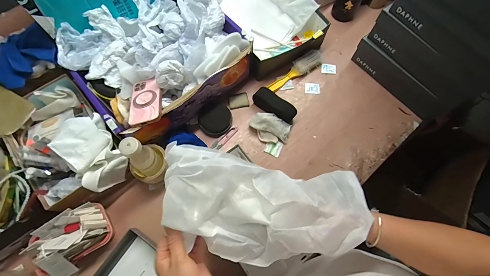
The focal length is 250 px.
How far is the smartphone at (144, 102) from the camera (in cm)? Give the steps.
Edges: (144, 80), (144, 122)
True size across the view ≈ 10.0 cm
Size in the image = 122 − 80 = 42 px
Depth = focal length × true size ÷ size in the image = 250 × 10.0 ÷ 42 = 59.5 cm
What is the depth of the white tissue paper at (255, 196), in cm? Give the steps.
Edges: (164, 195), (369, 228)
True size across the view ≈ 31.3 cm
Size in the image = √((369 − 164)² + (228 − 195)²) = 208 px
Depth = focal length × true size ÷ size in the image = 250 × 31.3 ÷ 208 = 37.6 cm
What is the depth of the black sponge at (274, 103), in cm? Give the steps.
Edges: (252, 95), (292, 122)
True size across the view ≈ 13.5 cm
Size in the image = √((292 − 252)² + (122 − 95)²) = 48 px
Depth = focal length × true size ÷ size in the image = 250 × 13.5 ÷ 48 = 70.3 cm
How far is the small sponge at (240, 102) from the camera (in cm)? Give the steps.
Edges: (228, 102), (248, 99)
True size across the view ≈ 6.1 cm
Size in the image = √((248 − 228)² + (102 − 99)²) = 20 px
Depth = focal length × true size ÷ size in the image = 250 × 6.1 ÷ 20 = 76.2 cm
